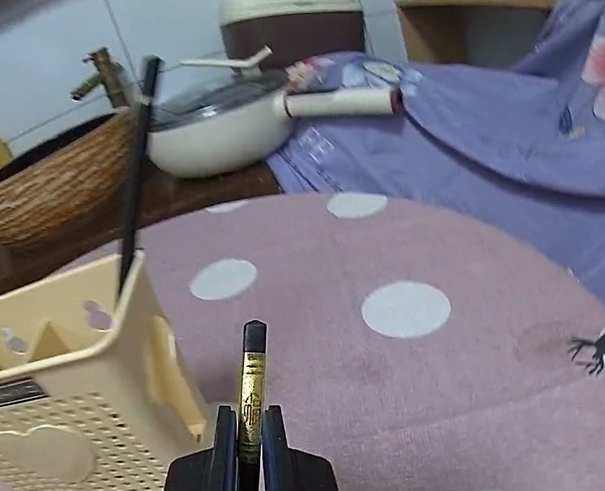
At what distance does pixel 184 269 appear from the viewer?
493 millimetres

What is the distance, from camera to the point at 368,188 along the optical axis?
2.205 ft

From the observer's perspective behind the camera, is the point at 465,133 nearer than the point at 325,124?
Yes

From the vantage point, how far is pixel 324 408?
0.284 m

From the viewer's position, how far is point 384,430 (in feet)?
0.847

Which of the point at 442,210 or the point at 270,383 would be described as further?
the point at 442,210

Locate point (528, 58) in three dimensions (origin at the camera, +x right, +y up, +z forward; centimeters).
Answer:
(37.0, 31.1, 61.4)

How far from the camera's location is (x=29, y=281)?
2.132ft

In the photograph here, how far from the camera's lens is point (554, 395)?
243mm

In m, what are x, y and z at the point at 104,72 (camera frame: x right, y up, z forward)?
(-0.423, 0.402, 0.877)

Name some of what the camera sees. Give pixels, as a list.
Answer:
- black chopstick (250, 381)

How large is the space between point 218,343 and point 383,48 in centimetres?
100.7

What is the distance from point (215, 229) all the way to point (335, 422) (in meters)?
0.343

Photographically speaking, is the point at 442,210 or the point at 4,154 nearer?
the point at 442,210

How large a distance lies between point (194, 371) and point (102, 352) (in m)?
0.211

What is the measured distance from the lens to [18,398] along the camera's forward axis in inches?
5.81

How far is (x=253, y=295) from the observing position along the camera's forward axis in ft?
1.363

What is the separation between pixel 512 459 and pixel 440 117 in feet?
1.719
